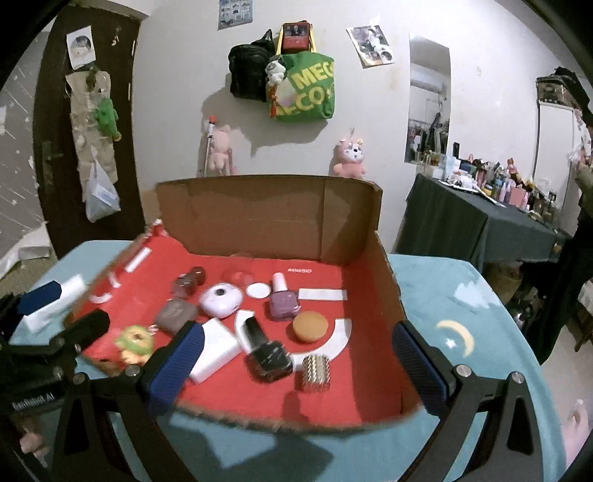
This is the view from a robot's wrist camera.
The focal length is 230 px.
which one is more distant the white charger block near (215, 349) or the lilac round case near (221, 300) The lilac round case
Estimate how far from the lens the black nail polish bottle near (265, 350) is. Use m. 0.200 m
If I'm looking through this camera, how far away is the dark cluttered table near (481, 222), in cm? 62.8 cm
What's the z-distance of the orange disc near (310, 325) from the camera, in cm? 23.4 cm
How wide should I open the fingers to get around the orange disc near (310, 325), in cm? 3.8 cm
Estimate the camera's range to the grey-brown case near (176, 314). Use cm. 23.2 cm
